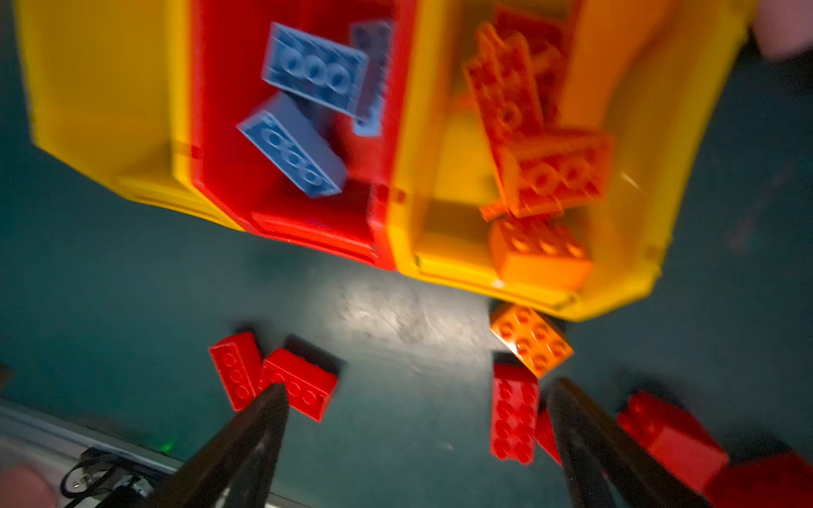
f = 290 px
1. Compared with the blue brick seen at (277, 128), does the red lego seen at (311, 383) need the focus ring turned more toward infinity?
yes
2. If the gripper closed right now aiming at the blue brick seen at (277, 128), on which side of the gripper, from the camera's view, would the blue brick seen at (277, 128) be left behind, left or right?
left
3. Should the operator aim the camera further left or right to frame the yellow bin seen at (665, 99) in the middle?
right
